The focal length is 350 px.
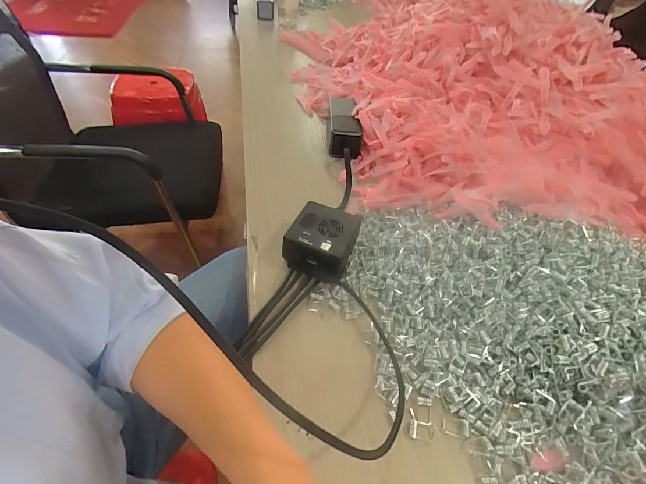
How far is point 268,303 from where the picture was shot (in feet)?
1.278

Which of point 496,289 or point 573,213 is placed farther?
point 573,213

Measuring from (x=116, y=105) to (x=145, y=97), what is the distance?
0.532ft

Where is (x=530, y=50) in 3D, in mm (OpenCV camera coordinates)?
(400, -369, 668)

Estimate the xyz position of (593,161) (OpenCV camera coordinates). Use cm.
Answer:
(43.6, -13.0, 56.0)

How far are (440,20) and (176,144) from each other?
89.4 centimetres

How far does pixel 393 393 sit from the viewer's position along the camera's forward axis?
1.066 feet

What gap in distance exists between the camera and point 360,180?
56.8cm

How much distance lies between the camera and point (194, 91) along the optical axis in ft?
4.753

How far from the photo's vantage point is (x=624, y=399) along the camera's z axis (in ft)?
1.017

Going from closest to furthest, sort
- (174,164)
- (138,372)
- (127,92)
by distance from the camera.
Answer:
(138,372), (174,164), (127,92)

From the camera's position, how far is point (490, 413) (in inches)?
12.48

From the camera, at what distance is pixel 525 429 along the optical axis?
308 millimetres

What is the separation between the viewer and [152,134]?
4.006 feet

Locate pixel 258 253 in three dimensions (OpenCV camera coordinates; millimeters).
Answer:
(-81, 14, 437)

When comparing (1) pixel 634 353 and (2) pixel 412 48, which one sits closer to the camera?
(1) pixel 634 353

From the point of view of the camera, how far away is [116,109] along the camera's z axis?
4.494 feet

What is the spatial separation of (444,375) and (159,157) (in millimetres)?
1160

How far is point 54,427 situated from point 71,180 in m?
0.851

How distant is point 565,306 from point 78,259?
1.456 ft

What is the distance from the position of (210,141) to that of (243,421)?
3.824 feet

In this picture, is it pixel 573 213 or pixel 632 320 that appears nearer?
pixel 632 320

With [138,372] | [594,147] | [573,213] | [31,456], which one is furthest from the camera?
[594,147]
